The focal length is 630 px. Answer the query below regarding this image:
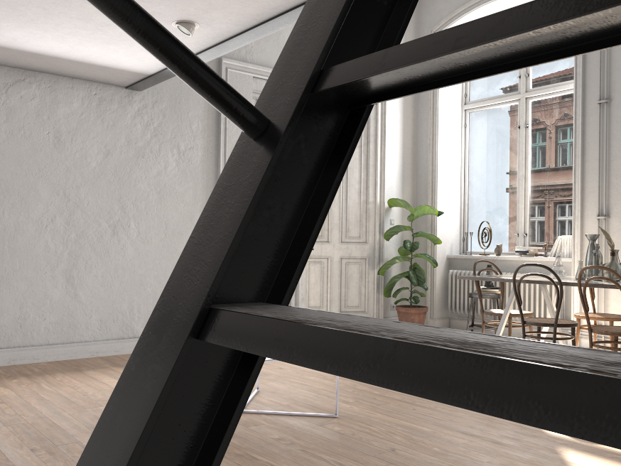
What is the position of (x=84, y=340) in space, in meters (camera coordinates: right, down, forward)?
(-2.01, 0.95, 5.54)

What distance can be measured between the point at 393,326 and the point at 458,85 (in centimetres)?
834

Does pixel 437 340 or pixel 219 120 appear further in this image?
pixel 219 120

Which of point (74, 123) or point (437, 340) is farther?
point (74, 123)

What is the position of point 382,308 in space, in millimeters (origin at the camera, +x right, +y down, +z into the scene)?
(894, 939, 7834)

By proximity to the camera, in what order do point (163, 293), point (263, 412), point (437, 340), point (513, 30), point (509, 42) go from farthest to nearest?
point (263, 412), point (163, 293), point (509, 42), point (513, 30), point (437, 340)

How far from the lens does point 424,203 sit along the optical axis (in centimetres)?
817

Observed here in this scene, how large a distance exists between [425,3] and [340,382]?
5.54 meters

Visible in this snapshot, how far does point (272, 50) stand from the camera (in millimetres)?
6856

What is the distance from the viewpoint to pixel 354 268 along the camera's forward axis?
7.78 m

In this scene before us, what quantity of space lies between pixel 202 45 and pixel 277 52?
2463mm

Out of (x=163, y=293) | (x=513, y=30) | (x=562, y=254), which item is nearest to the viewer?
(x=513, y=30)

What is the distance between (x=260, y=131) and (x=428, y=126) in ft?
25.7

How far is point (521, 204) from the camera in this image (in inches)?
299

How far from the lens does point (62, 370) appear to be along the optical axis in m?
4.96

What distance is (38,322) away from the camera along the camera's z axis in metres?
5.29

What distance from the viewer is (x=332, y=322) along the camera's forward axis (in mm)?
424

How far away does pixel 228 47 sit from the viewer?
4543 mm

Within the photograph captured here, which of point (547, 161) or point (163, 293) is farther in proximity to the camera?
point (547, 161)

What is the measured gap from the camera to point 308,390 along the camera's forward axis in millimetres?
4453

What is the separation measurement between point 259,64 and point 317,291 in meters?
2.74

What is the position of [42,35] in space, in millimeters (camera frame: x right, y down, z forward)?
(-1864, -1379, 4360)

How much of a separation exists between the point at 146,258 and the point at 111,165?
91 centimetres
